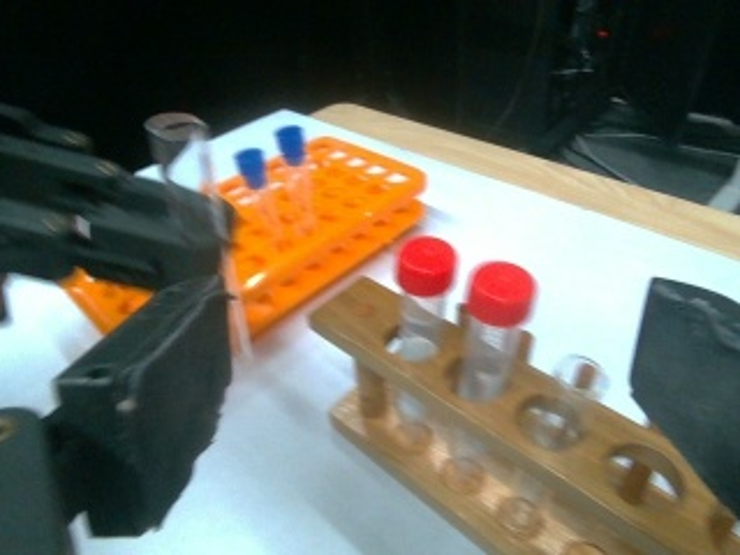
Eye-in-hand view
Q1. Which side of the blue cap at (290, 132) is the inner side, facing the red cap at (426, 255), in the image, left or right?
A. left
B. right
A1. B

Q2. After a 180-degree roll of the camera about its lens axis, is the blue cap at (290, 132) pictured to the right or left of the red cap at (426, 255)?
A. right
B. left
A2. A

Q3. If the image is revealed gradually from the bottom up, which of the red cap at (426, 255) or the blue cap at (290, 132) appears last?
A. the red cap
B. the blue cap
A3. B

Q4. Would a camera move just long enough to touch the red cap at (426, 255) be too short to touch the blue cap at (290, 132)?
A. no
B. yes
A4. B

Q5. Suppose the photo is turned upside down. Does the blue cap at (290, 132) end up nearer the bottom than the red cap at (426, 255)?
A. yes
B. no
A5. A

